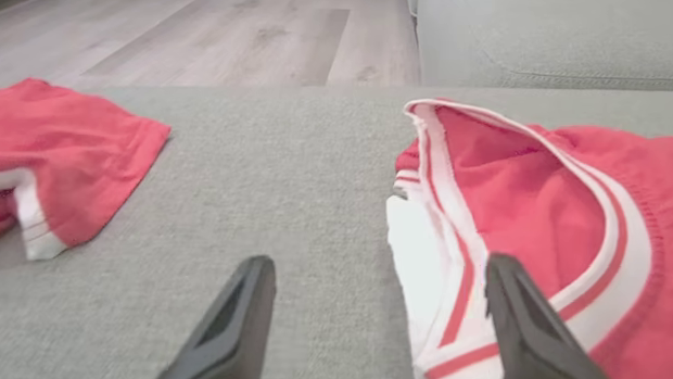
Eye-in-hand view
Could you estimate how far the point at (166, 127) is from the camera?

approx. 345 mm

Which object lies further away from the lens, the point at (10, 304) or the point at (588, 74)?

the point at (588, 74)

the depth at the point at (508, 173)?

approx. 224 mm

Estimate the true distance between the point at (508, 173) and the point at (482, 240).

approx. 43 mm

Say whether the point at (540, 203) sits closer to the lens than the point at (42, 3) does. Answer yes or no.

yes

